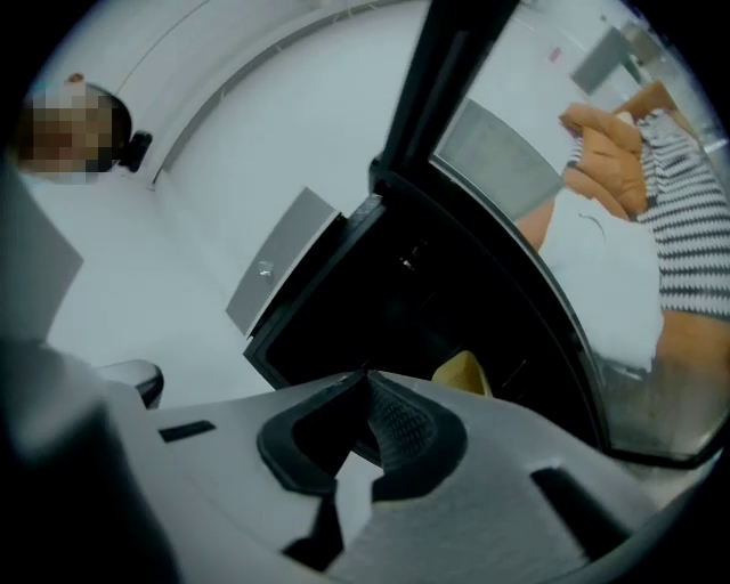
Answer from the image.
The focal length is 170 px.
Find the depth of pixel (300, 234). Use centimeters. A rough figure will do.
The depth is 21 centimeters.

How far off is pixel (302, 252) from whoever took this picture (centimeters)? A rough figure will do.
It's roughly 21 centimeters from the lens.

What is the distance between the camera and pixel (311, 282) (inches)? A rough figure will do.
9 inches, roughly.

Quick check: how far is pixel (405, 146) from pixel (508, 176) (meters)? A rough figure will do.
0.10 meters

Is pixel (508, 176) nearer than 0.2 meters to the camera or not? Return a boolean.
True

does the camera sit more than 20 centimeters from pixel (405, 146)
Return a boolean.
False

